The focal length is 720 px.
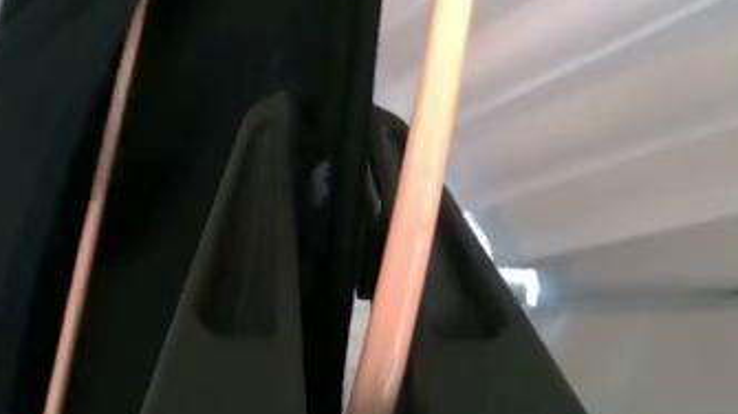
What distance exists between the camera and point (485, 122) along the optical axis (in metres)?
1.26

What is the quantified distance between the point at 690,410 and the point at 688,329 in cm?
14.6

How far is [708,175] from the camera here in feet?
3.85

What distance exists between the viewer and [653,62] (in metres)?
1.03

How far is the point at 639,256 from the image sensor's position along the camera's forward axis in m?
1.40

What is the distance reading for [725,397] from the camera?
118.7 cm

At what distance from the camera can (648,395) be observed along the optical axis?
4.133 ft

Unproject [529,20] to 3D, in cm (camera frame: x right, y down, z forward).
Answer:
(23.0, -27.2, 105.0)

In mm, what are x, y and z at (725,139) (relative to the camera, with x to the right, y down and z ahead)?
(511, -101, 1102)

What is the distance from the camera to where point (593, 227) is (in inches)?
54.47

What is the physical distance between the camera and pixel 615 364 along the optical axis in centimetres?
133.3

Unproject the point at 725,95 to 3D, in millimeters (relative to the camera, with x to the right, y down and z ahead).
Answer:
(483, -156, 1035)

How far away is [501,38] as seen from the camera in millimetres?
1099

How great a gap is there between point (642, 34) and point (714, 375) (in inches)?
22.28
